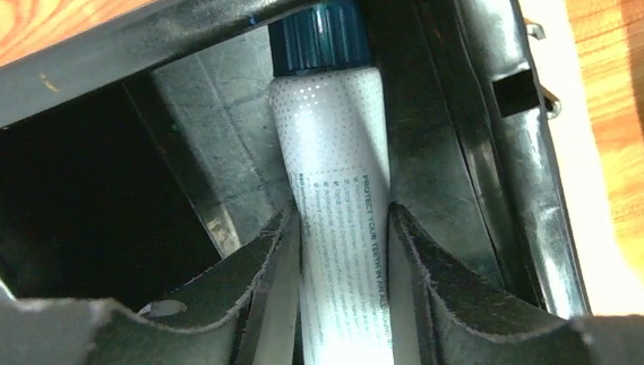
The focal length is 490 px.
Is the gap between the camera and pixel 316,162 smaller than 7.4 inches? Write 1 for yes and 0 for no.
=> 1
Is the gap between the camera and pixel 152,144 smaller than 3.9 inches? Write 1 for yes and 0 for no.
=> 0
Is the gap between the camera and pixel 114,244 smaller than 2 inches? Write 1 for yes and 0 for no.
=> 0
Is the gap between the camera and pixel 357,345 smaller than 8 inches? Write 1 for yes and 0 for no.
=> 1
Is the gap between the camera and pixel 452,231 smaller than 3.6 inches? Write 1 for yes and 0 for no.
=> 0
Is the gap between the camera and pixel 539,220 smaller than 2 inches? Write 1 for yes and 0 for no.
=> 0
